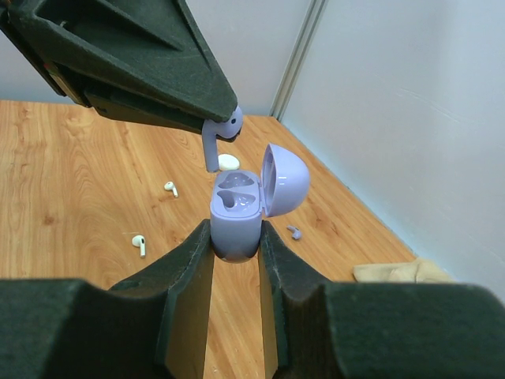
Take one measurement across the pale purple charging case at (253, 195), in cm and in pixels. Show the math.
Actual span ≈ 4.8 cm
Edge pixels: (212, 241), (292, 153)
Span in pixels = √((292 − 212)² + (241 − 153)²) = 119 px
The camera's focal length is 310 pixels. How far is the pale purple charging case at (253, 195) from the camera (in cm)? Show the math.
Distance = focal length × actual span ÷ span in pixels = 310 × 4.8 ÷ 119 = 12.5 cm
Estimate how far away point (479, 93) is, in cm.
50.9
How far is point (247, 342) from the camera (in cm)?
35.6
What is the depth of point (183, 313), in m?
0.068
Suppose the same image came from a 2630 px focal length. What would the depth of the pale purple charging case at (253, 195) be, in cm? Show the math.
Distance = focal length × actual span ÷ span in pixels = 2630 × 4.8 ÷ 119 = 106.1 cm
